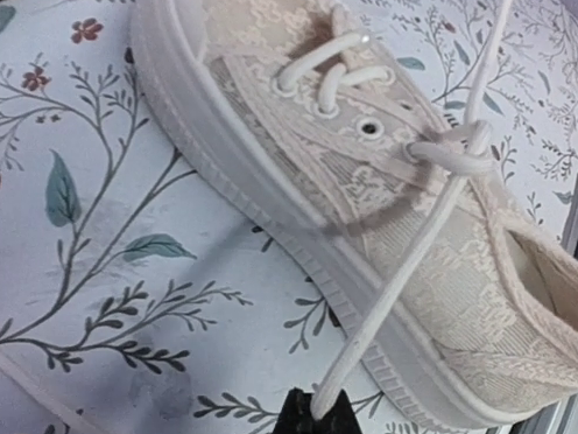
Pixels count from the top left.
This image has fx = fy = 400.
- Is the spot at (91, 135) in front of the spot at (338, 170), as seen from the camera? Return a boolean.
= false
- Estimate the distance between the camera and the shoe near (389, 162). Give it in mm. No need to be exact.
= 113
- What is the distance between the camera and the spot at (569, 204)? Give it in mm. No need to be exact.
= 240
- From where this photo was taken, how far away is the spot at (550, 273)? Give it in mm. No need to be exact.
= 122
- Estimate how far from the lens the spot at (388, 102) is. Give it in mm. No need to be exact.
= 128
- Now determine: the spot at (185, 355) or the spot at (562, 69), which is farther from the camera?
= spot at (562, 69)
